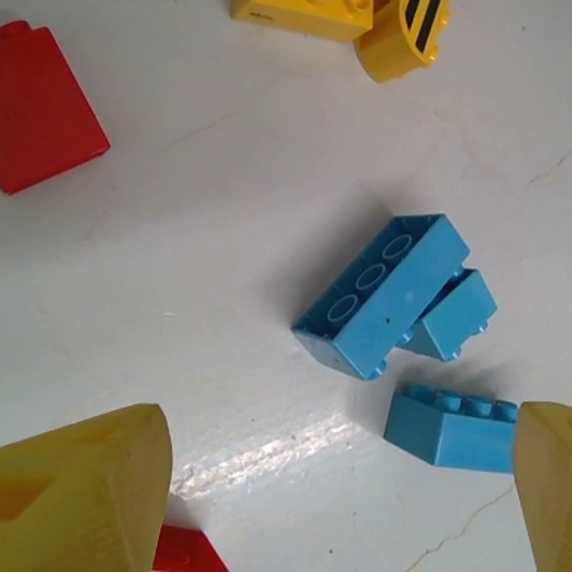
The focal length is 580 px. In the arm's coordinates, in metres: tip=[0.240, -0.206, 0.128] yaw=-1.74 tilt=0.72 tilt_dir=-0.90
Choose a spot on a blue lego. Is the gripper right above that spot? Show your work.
Blue lego: pixel (456, 433)
Going straight down, the gripper lands at: (167, 345)
Gap right in the image ≈ 0.096 m
Gap up in the image ≈ -0.035 m
Image right, in the arm's axes = (cos(yaw), sin(yaw)) = (cos(-1.74), sin(-1.74)) = (-0.168, -0.986)
Image up, in the arm's axes = (-sin(yaw), cos(yaw)) = (0.986, -0.168)
Move = gap right × image right + gap up × image up = 0.096 × (-0.168, -0.986) + (-0.035) × (0.986, -0.168) = (-0.051, -0.089) m
Target = tip + move = (0.240, -0.206) + (-0.051, -0.089) = (0.189, -0.295) m
Distance to move = √((-0.051)² + (-0.089)²) = 0.103 m
Lined up (within 0.02 m)? 0.103 ≥ 0.02, so no
